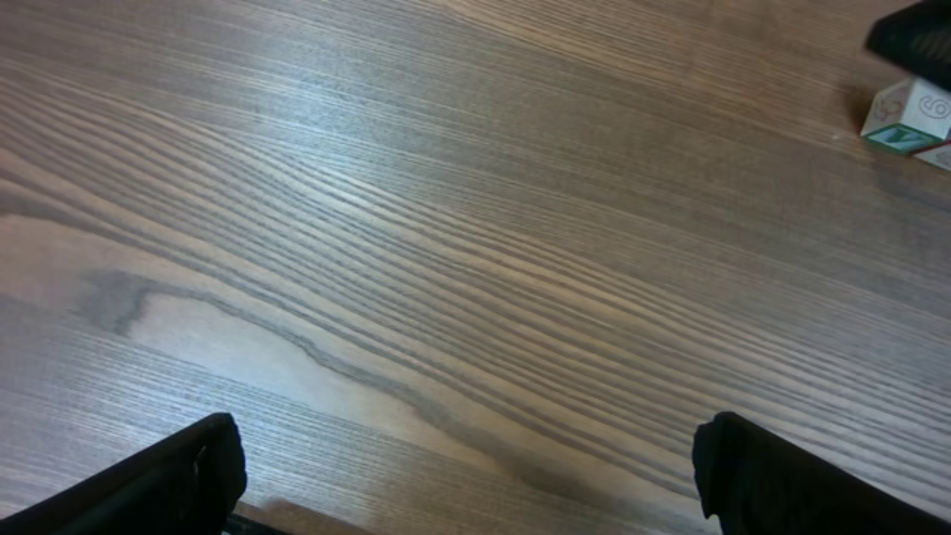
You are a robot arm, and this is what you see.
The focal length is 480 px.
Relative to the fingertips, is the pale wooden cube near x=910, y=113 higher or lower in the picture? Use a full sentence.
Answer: In the picture, the pale wooden cube near x=910, y=113 appears higher than the fingertips.
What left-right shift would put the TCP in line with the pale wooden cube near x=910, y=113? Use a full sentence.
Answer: The horizontal offset in the image from the tool tip to the pale wooden cube near x=910, y=113 is 0.252 m right.
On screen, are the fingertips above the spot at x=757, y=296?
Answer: No.
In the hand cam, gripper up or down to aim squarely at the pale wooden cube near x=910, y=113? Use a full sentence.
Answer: From the wrist cam's viewpoint, getting the tool on the pale wooden cube near x=910, y=113 means going up.
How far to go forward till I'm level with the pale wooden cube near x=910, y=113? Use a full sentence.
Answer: Along the tool axis, the pale wooden cube near x=910, y=113 sits beyond the tool tip by 0.219 m.
